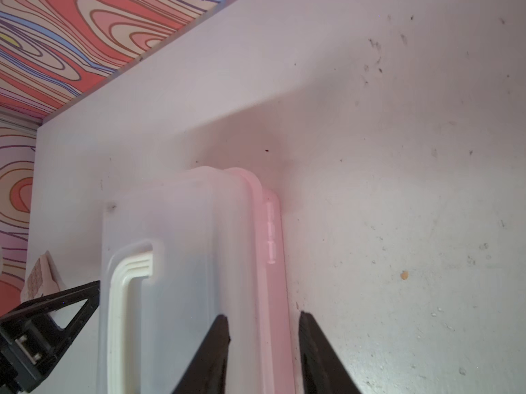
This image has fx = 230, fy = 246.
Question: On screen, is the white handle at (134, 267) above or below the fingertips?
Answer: above

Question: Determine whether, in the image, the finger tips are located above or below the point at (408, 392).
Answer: above

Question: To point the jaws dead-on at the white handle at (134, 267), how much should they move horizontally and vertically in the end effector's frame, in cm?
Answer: 10.4 centimeters left, 5.1 centimeters down

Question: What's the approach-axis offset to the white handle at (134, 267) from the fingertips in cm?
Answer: 8.8 centimeters

